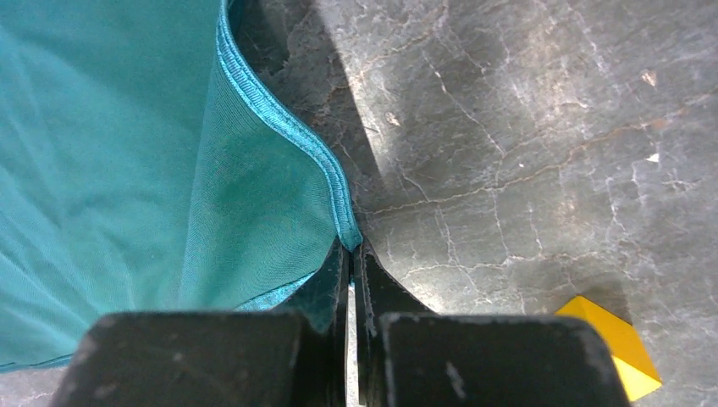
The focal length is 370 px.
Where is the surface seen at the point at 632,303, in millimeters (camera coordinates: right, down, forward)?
(101, 36, 133)

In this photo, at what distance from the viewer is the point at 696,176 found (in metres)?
0.109

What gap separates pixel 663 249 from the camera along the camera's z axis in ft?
0.398

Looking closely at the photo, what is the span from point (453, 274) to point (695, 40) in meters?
0.101

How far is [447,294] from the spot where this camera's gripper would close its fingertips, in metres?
0.045

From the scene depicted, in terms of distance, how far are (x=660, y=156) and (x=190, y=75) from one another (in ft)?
0.524

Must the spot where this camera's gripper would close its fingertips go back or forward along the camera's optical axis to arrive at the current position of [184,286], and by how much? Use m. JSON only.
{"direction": "forward", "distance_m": 0.046}

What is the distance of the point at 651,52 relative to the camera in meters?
0.098

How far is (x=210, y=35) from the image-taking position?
128 millimetres

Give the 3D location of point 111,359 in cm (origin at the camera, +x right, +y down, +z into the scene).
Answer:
(-2.2, 1.4, 3.2)

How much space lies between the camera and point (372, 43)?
0.377 feet

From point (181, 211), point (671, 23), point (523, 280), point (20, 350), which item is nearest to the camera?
point (671, 23)

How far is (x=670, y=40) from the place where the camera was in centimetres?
9.6

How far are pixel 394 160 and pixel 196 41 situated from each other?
82 millimetres

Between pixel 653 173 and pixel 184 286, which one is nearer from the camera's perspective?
pixel 653 173

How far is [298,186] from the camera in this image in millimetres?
147

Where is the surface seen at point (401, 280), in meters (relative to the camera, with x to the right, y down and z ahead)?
(0.019, 0.032, 0.156)

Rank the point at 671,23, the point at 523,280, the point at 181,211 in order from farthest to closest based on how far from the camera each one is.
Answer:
1. the point at 181,211
2. the point at 523,280
3. the point at 671,23

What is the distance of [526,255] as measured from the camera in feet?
0.445

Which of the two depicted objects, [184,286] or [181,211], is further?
[184,286]

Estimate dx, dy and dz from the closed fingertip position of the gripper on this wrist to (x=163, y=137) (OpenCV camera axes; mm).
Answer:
(-80, -45, 5)

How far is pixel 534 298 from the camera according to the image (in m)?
0.143

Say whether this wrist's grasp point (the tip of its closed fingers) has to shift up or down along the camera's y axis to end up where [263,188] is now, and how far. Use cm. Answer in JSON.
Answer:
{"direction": "up", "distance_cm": 2.3}

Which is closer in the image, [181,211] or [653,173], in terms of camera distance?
[653,173]

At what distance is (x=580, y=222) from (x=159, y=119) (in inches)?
6.50

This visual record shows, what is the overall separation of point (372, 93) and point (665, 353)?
14.8 centimetres

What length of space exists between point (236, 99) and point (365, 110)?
4.8 centimetres
